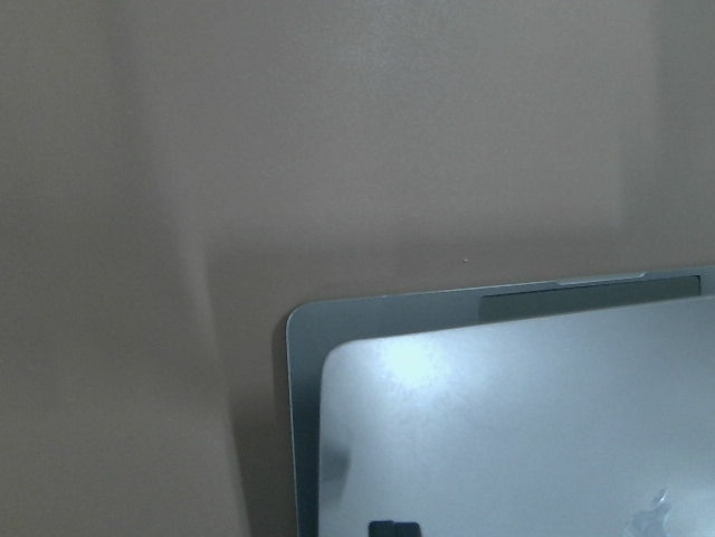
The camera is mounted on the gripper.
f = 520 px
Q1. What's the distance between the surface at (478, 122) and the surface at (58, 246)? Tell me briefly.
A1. Somewhere around 0.174 m.

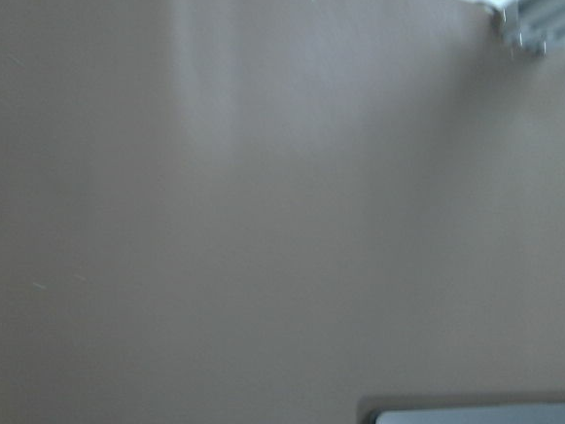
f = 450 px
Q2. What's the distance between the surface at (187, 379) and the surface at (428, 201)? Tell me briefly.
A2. Somewhere around 0.251 m.

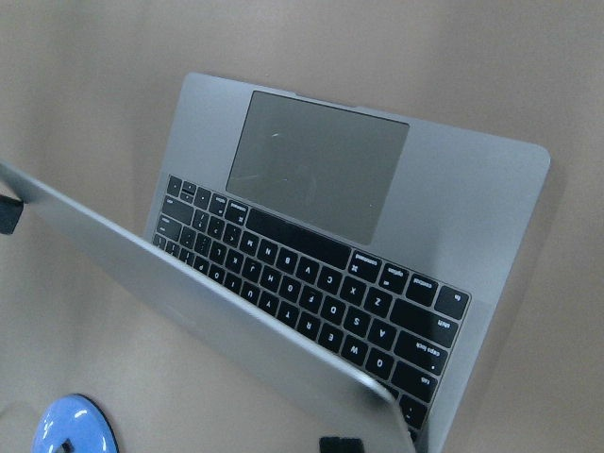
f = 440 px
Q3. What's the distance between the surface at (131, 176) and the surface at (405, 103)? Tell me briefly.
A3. Somewhere around 0.285 m.

